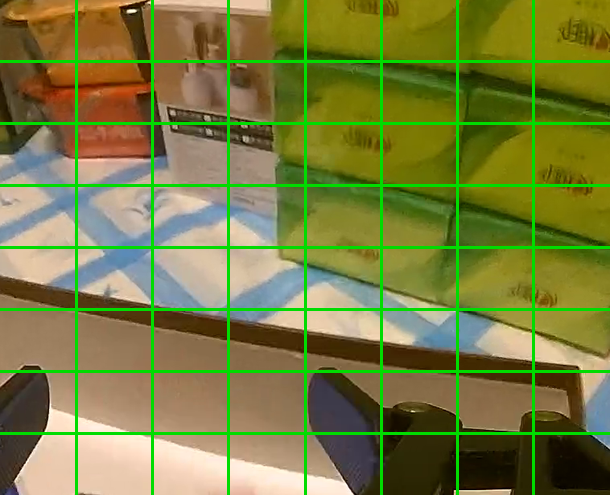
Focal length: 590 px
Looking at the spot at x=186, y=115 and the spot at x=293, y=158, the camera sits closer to the spot at x=293, y=158.
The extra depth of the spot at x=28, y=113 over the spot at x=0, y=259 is 17.0 cm.
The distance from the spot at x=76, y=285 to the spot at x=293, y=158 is 19.7 cm.
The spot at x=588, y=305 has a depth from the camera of 36.8 cm.
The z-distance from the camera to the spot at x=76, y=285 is 45.2 cm.
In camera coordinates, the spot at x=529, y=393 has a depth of 23.8 cm.
